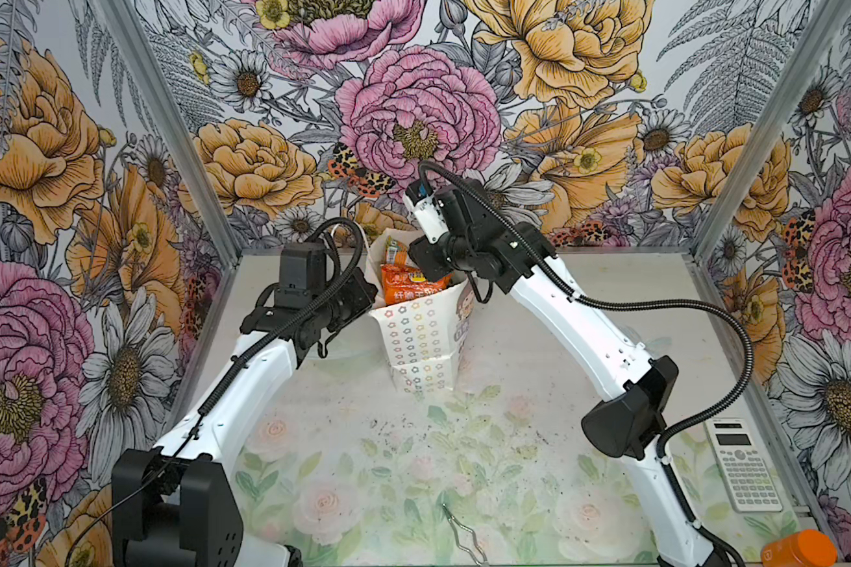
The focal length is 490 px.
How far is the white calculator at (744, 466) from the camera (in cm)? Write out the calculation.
Endpoints: (721, 473), (767, 459)
Physical size ≈ 8.9 cm
Size in pixels = sqrt((767 - 721)^2 + (473 - 459)^2) = 48 px
Distance = focal length * physical size / size in pixels = 490 * 8.9 / 48 = 90.9 cm
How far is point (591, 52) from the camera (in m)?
0.905
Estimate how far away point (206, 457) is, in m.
0.443
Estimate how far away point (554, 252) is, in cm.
61.2
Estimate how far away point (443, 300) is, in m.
0.812
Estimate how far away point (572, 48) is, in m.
0.902
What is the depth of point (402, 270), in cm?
85.6
